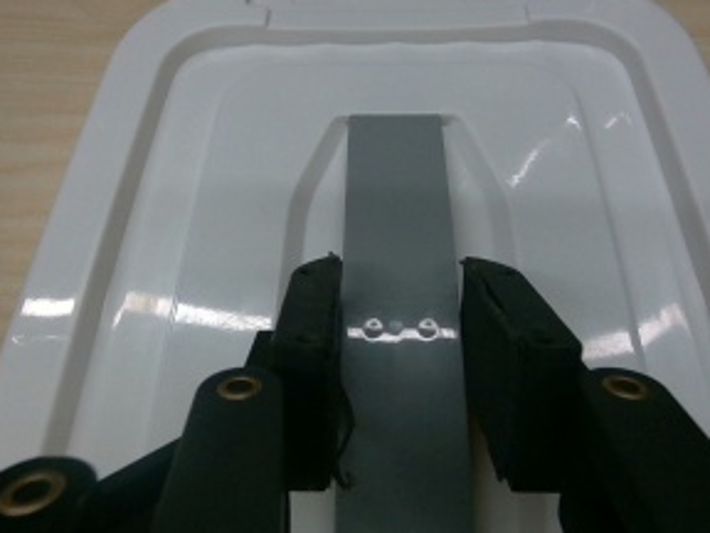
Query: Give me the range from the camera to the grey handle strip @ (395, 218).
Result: I'd say 129 mm.
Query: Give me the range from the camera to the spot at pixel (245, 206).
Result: I'd say 161 mm.
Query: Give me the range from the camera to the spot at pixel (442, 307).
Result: I'd say 109 mm.
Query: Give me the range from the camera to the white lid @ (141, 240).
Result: I'd say 159 mm.
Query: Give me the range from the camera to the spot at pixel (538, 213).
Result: I'd say 153 mm.
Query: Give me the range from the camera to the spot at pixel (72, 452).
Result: I'd say 136 mm.
